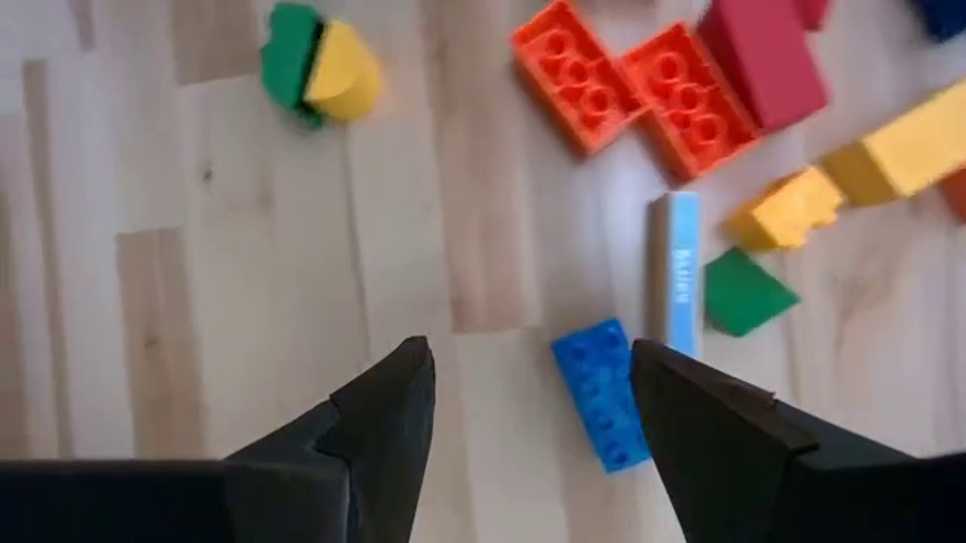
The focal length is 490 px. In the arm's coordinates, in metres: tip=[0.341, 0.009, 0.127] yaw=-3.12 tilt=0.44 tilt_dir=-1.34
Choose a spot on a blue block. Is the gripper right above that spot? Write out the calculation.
Blue block: at (592, 353)
Going straight down, the gripper lands at: (540, 332)
Offset right in the image ≈ 0.023 m
Offset up in the image ≈ -0.008 m
Image right, in the arm's axes = (cos(yaw), sin(yaw)) = (cos(-3.12), sin(-3.12)) = (-1.000, -0.022)
Image up, in the arm's axes = (-sin(yaw), cos(yaw)) = (0.022, -1.000)
Move = offset right * image right + offset up * image up = 0.023 * (-1.000, -0.022) + (-0.008) * (0.022, -1.000) = (-0.023, 0.007) m
New position = tip + move = (0.341, 0.009) + (-0.023, 0.007) = (0.318, 0.016) m
Distance to move = sqrt((-0.023)^2 + 0.007^2) = 0.024 m
Lined up (within 0.02 m)? 0.024 >= 0.02, so no
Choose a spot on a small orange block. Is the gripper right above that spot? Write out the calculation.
Small orange block: at (578, 82)
Going straight down, the gripper lands at: (540, 332)
Offset right in the image ≈ 0.019 m
Offset up in the image ≈ 0.116 m
Image right, in the arm's axes = (cos(yaw), sin(yaw)) = (cos(-3.12), sin(-3.12)) = (-1.000, -0.022)
Image up, in the arm's axes = (-sin(yaw), cos(yaw)) = (0.022, -1.000)
Move = offset right * image right + offset up * image up = 0.019 * (-1.000, -0.022) + 0.116 * (0.022, -1.000) = (-0.016, -0.116) m
New position = tip + move = (0.341, 0.009) + (-0.016, -0.116) = (0.325, -0.107) m
Distance to move = sqrt((-0.016)^2 + (-0.116)^2) = 0.117 m
Lined up (within 0.02 m)? 0.117 >= 0.02, so no
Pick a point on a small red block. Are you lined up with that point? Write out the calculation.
Small red block: at (749, 29)
Going straight down, the gripper lands at: (540, 332)
Offset right in the image ≈ 0.090 m
Offset up in the image ≈ 0.129 m
Image right, in the arm's axes = (cos(yaw), sin(yaw)) = (cos(-3.12), sin(-3.12)) = (-1.000, -0.022)
Image up, in the arm's axes = (-sin(yaw), cos(yaw)) = (0.022, -1.000)
Move = offset right * image right + offset up * image up = 0.090 * (-1.000, -0.022) + 0.129 * (0.022, -1.000) = (-0.087, -0.131) m
New position = tip + move = (0.341, 0.009) + (-0.087, -0.131) = (0.254, -0.122) m
Distance to move = sqrt((-0.087)^2 + (-0.131)^2) = 0.157 m
Lined up (within 0.02 m)? 0.157 >= 0.02, so no
